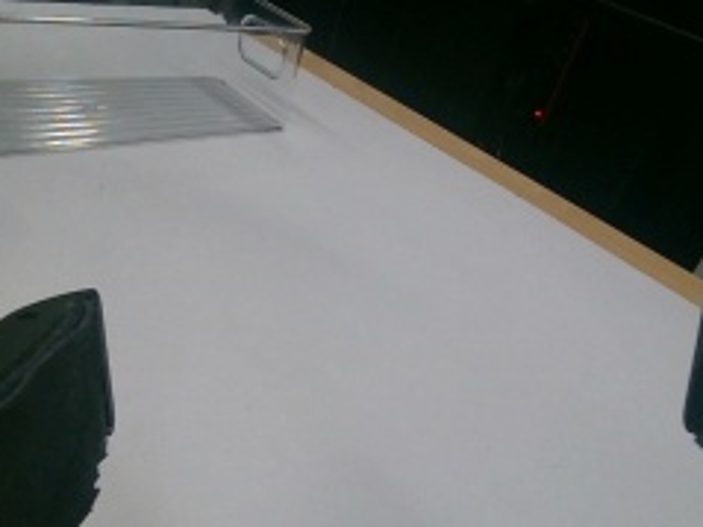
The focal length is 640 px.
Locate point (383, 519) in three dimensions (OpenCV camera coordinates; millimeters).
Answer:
(11, 86, 214)

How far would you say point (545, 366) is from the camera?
31.2cm

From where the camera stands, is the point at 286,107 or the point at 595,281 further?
the point at 286,107

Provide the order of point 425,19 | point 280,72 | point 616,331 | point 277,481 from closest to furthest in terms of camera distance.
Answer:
point 277,481
point 616,331
point 280,72
point 425,19

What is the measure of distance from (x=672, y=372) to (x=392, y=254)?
161 mm

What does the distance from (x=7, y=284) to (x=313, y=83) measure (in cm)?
36.9

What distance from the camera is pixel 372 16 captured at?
1600mm

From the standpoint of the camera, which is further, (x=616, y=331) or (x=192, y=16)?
(x=192, y=16)

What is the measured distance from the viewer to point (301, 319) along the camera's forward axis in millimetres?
290

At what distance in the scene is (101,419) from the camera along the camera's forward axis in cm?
8.3

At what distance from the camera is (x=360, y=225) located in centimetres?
37.8

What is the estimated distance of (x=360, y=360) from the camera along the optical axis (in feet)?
0.912

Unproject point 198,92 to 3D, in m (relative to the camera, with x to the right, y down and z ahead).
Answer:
(-0.097, -0.108, 0.406)

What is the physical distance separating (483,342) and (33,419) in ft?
0.871

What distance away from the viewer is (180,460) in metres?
0.211

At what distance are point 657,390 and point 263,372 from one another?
201 mm

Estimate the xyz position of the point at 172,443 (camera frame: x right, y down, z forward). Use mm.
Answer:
(-61, 61, 216)

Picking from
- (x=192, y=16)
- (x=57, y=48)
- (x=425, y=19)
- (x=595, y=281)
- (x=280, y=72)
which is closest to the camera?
(x=57, y=48)

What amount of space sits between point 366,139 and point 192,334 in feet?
0.895

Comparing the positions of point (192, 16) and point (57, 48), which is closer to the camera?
point (57, 48)

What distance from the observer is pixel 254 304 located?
0.289m

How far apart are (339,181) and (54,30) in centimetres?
18.5

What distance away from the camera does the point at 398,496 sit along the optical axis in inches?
8.80
